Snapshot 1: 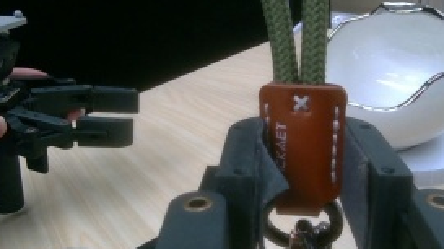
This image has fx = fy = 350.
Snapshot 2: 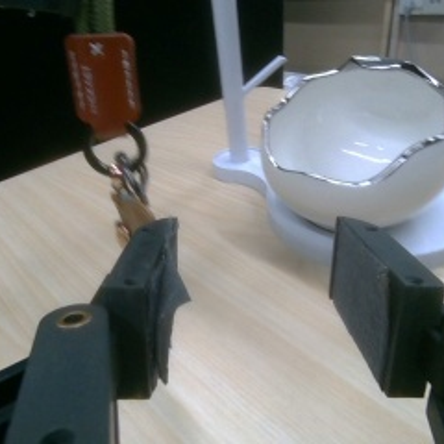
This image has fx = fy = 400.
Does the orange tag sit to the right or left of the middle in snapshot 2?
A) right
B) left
B
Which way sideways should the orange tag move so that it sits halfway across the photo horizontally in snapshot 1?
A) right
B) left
B
